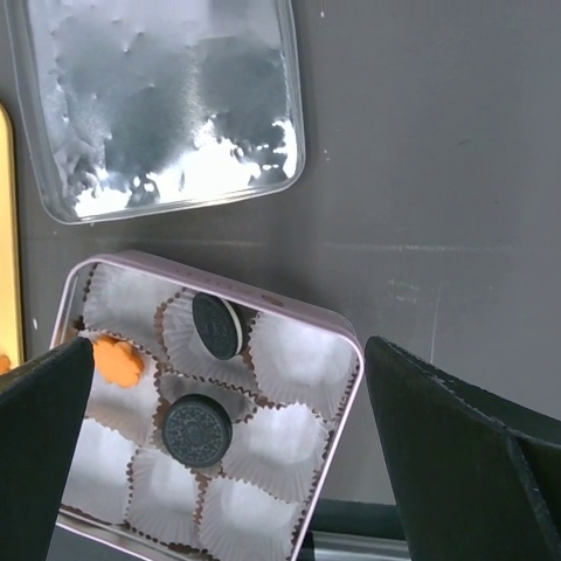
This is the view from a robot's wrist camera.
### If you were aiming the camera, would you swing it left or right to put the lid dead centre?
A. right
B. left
B

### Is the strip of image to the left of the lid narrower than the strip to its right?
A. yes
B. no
A

